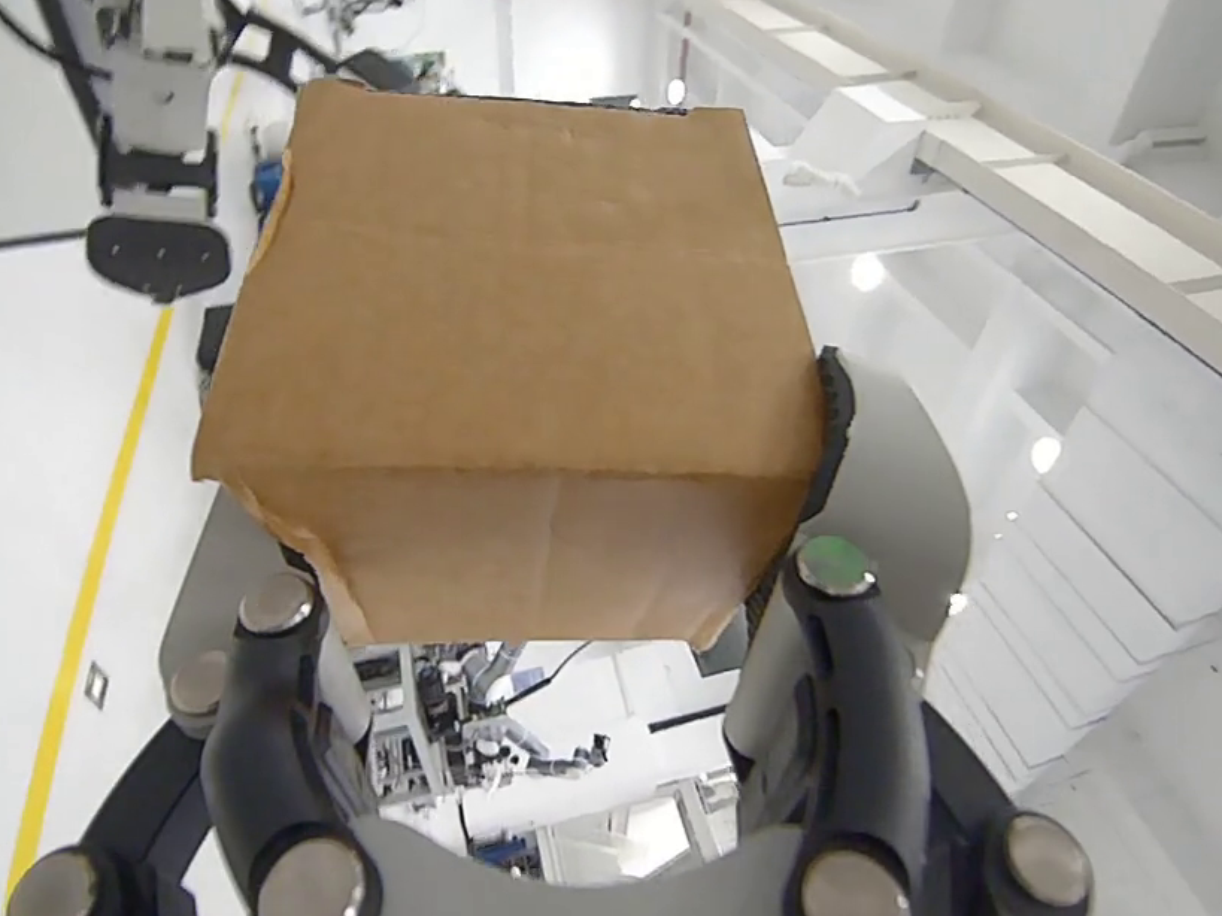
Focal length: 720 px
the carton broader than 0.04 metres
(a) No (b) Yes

(b) Yes

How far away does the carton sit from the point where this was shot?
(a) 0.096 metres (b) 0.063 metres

(a) 0.096 metres

